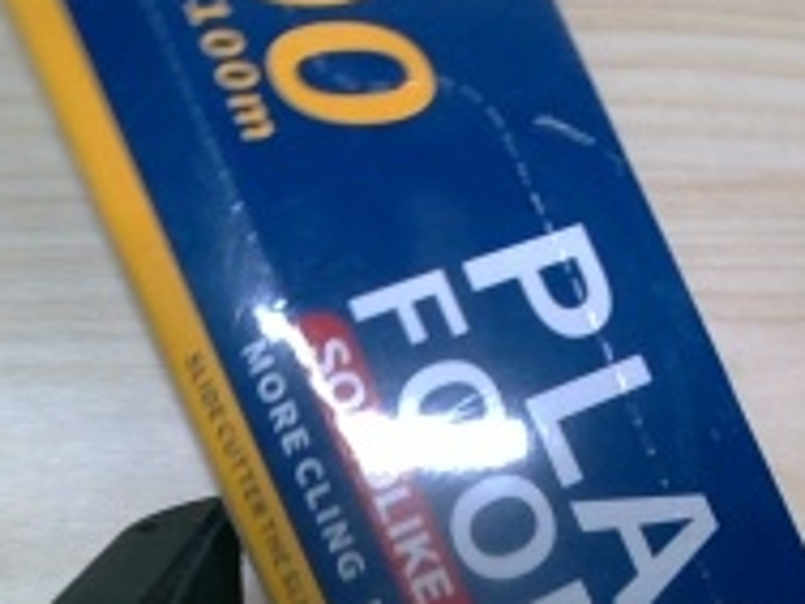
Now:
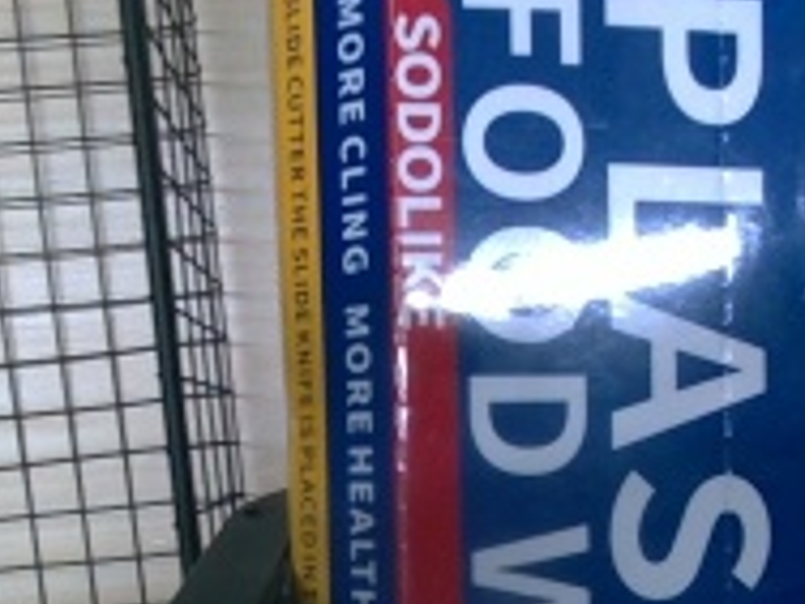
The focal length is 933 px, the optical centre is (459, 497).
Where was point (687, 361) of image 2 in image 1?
moved
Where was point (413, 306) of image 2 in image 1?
moved
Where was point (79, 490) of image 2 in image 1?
out of view
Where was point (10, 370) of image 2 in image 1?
out of view
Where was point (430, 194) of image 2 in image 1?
moved
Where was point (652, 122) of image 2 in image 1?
moved
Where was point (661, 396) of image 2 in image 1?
moved
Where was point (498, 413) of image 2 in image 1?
moved
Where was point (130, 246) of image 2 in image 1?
out of view
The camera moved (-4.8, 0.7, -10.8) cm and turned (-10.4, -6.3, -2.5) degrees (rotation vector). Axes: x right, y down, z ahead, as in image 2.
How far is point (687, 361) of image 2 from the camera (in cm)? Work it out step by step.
Match in image 1: it moved, so can't triangulate
Depth ≈ 7.8 cm
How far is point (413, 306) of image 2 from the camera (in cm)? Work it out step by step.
Match in image 1: it moved, so can't triangulate
Depth ≈ 7.5 cm
